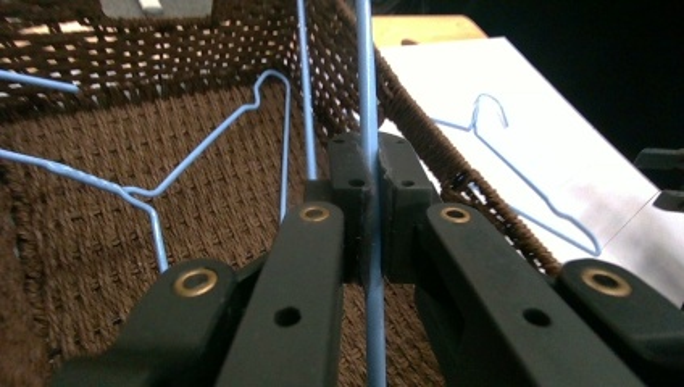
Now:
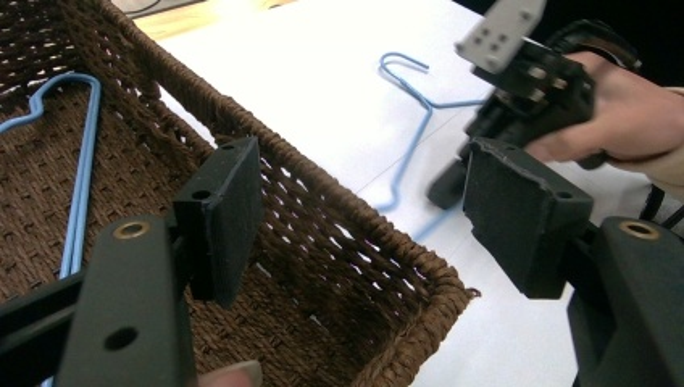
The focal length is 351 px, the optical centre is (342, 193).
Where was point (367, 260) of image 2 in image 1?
hidden
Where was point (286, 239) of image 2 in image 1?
hidden
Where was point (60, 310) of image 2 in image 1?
on the gripper
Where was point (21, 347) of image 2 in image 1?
on the gripper
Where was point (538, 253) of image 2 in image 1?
on the gripper
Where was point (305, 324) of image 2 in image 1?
hidden
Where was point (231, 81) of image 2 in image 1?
hidden
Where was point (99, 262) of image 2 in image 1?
on the gripper
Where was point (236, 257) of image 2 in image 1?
on the gripper
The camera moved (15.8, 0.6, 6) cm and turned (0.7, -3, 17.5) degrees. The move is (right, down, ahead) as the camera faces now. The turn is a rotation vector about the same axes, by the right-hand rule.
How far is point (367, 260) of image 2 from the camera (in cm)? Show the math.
Match in image 1: hidden, so can't triangulate
Depth by eye ≈ 15.6 cm
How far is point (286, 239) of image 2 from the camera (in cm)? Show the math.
Match in image 1: hidden, so can't triangulate
Depth by eye ≈ 19.8 cm
